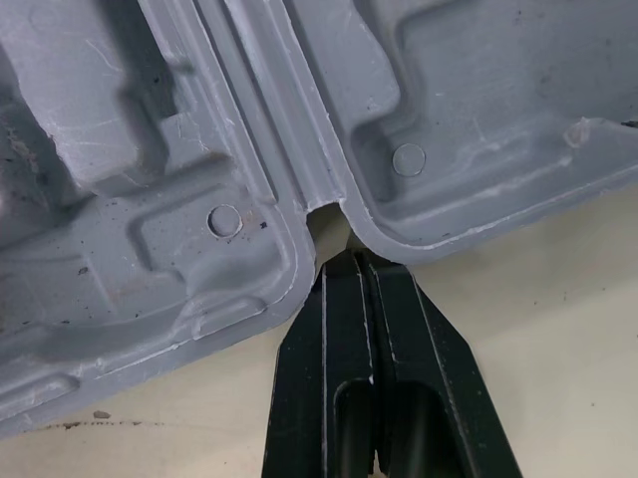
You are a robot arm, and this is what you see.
**Which object lies further away from the lens, pixel (52, 155) or pixel (599, 294)?**
pixel (599, 294)

**Find the depth of pixel (126, 387). Measure in cm. Digits only.**
8

**Tell me the distance between the camera and pixel (550, 275). Measure in cm. Digits only.**
11

**What distance is pixel (514, 252) from the camera at (cm)? Digits only.**
11

**What is the depth value of pixel (246, 151) (cm)? Digits only.**
8

